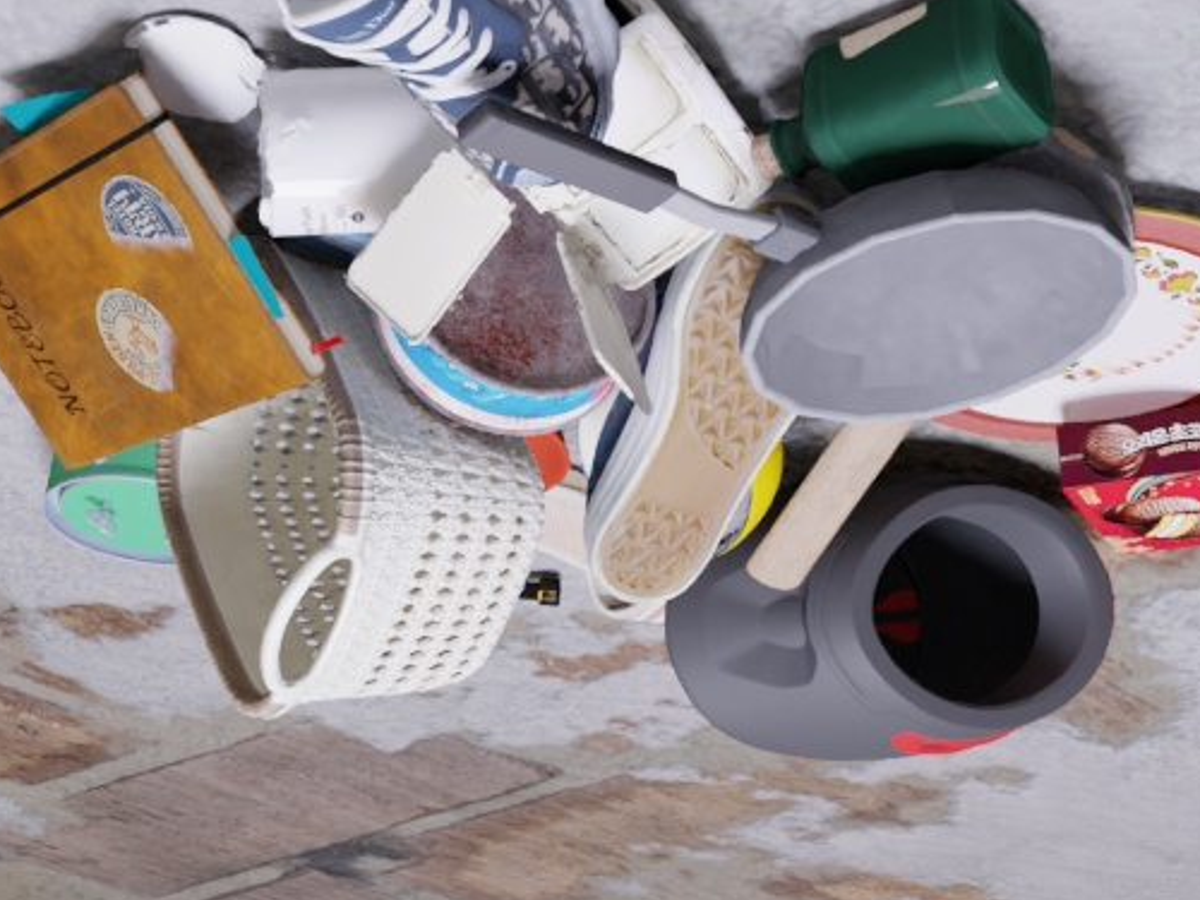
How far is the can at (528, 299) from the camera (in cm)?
105.9
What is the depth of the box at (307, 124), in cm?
101.2
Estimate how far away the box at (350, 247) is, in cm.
113.9
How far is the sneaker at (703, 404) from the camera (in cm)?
111.2
